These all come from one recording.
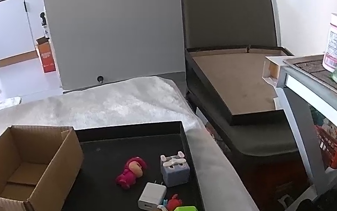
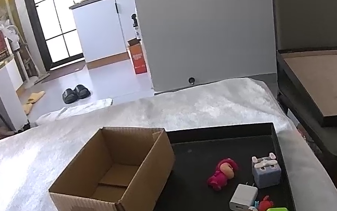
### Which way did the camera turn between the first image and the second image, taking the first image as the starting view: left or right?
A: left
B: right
A: left

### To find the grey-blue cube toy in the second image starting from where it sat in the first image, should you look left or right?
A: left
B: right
B: right

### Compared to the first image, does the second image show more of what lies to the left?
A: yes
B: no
A: yes

